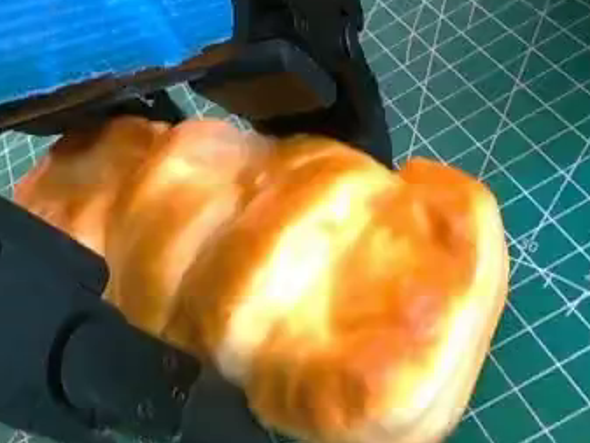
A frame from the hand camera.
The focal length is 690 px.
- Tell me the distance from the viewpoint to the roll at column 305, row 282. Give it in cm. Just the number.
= 11.1
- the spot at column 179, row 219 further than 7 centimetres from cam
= Yes.
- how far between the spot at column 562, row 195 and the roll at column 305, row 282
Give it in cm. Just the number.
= 8.5
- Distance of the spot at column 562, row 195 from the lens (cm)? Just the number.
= 16.7
